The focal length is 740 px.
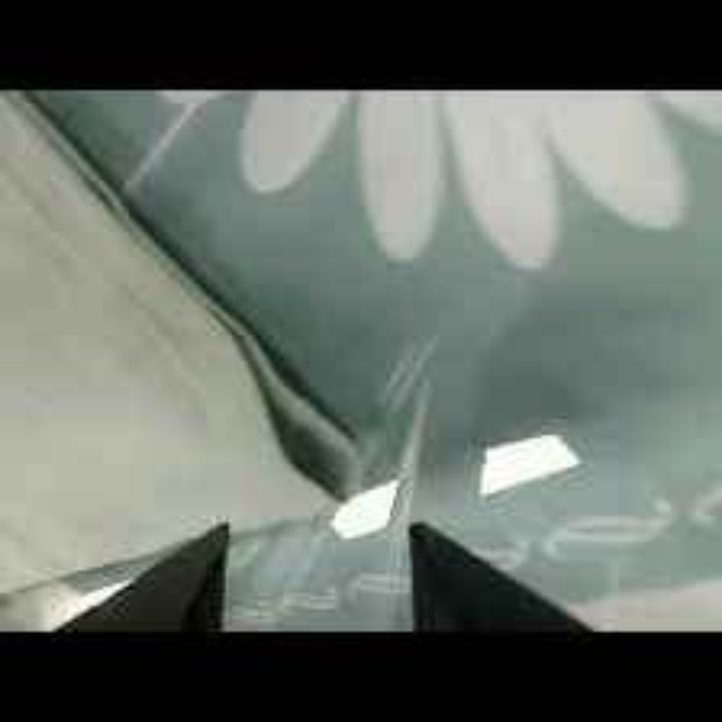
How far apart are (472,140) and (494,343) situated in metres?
0.04

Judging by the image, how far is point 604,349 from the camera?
5.63 inches

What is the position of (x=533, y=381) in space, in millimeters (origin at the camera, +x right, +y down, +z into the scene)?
(46, -4, 155)

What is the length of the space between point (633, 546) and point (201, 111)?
13.7cm

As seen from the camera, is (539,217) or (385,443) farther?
(385,443)

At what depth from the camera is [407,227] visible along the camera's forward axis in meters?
0.14

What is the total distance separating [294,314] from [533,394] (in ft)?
0.18

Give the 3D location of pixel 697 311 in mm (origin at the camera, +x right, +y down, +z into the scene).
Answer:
(67, -16, 130)

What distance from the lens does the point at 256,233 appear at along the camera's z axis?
160 millimetres

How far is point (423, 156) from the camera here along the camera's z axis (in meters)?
0.13

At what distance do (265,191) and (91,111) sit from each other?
0.137ft

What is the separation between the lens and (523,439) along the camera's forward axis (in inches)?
6.57

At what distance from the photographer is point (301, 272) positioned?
16.2 cm

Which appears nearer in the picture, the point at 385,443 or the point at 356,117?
the point at 356,117

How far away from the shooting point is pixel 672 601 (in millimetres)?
182

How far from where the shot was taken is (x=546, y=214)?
0.427ft

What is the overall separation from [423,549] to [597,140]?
9.9 cm

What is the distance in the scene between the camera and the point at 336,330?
169 millimetres

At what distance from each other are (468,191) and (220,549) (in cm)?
9.8

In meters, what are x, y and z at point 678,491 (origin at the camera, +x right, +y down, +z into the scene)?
(0.078, 0.019, 0.158)
